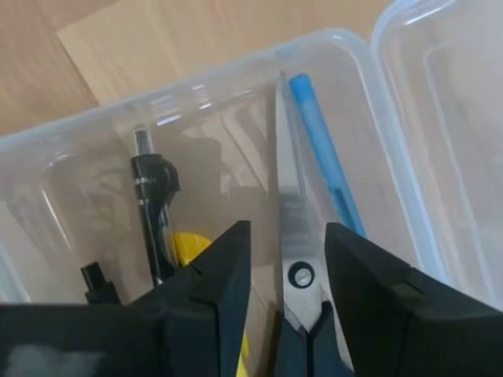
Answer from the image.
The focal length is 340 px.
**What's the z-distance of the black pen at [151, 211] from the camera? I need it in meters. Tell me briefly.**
Looking through the camera, the black pen at [151, 211] is about 0.123 meters away.

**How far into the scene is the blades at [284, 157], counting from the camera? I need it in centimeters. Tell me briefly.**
In this image, the depth of the blades at [284, 157] is roughly 13.9 centimeters.

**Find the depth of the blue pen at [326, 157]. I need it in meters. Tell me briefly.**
The blue pen at [326, 157] has a depth from the camera of 0.143 meters.

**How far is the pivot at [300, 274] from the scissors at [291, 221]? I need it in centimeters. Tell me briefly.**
The straight-line distance between the pivot at [300, 274] and the scissors at [291, 221] is 2.2 centimeters.

